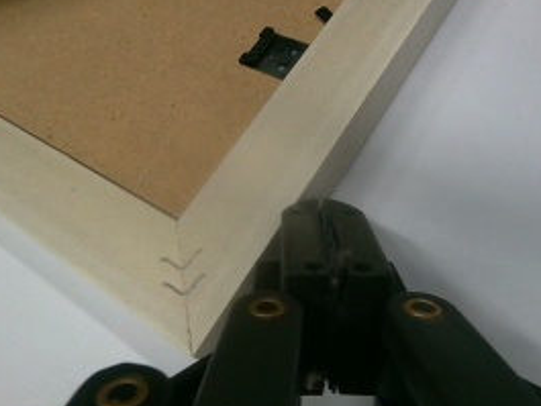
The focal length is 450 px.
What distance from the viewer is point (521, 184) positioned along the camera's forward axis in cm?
11.3

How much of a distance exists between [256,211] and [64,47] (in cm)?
14.0

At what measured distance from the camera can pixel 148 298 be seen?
101mm

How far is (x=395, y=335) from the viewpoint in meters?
0.066

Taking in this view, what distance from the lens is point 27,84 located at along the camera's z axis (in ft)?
0.613

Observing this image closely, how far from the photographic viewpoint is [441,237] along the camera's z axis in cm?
11.1

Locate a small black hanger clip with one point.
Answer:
(272,47)

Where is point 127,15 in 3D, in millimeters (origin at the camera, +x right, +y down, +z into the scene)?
(-61, -81, 193)

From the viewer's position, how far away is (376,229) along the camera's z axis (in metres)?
0.116

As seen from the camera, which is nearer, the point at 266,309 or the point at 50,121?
the point at 266,309

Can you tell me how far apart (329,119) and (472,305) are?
5.6 cm

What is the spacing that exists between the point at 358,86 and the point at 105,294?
8.2cm

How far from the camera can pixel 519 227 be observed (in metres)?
0.108

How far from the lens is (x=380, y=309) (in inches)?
2.94

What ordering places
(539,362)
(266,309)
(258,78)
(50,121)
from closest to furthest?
(266,309), (539,362), (258,78), (50,121)

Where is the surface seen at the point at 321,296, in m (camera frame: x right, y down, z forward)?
(0.009, 0.016, 0.076)

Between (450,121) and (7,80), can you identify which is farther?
(7,80)

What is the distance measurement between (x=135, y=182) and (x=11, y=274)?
0.046 m
